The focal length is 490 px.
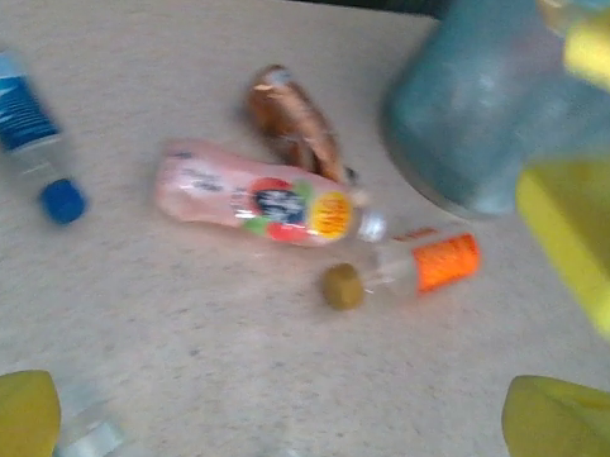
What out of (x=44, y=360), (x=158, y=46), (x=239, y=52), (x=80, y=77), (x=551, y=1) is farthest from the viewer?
(x=239, y=52)

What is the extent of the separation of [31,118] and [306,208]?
0.227 meters

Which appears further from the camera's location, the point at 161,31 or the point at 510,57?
the point at 161,31

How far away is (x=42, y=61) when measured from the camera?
1.463ft

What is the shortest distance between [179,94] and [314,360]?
0.964ft

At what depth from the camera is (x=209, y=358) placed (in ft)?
1.274

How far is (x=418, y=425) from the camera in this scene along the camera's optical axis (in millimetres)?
437

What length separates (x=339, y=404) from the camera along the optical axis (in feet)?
1.368

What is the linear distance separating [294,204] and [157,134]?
6.11 inches

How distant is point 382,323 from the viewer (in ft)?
1.545

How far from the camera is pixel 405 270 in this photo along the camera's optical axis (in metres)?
0.447

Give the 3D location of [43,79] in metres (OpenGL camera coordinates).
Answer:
(-0.243, 0.139, -0.438)

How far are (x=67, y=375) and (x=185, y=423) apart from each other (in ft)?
0.300

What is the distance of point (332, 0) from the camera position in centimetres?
66.8

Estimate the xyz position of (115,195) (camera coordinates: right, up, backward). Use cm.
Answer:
(-16.4, 2.8, -41.7)

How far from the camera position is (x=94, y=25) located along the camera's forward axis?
49.1cm

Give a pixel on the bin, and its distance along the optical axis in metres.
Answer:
(499,106), 0.458 metres

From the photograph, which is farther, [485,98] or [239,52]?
[239,52]
